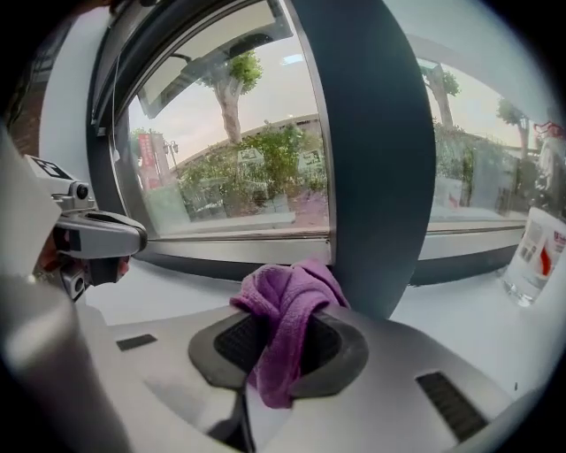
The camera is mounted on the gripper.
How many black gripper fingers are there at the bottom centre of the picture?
two
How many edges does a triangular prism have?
nine edges
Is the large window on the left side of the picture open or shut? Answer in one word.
shut
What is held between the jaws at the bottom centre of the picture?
a purple cloth
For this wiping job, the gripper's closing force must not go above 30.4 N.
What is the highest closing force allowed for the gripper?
30.4 N
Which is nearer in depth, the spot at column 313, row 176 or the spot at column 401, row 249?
Out of the spot at column 313, row 176 and the spot at column 401, row 249, closest to the camera is the spot at column 401, row 249.
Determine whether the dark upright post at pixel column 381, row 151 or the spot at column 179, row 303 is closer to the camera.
Between the dark upright post at pixel column 381, row 151 and the spot at column 179, row 303, the lens is nearest to the dark upright post at pixel column 381, row 151.
